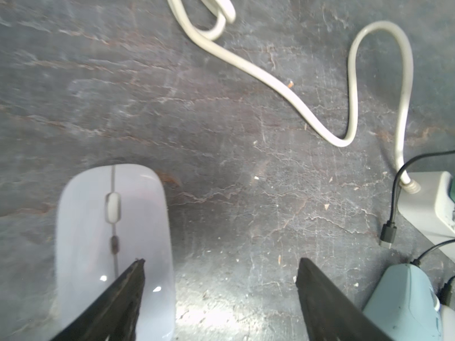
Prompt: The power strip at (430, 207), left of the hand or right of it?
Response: right

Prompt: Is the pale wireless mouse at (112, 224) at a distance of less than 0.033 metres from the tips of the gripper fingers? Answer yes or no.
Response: no

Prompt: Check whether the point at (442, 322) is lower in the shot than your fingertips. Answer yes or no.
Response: yes

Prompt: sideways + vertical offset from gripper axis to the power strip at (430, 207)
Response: 0.202 metres to the right; 0.028 metres down

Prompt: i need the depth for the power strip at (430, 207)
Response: 0.182 metres

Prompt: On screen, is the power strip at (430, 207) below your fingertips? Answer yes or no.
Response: no

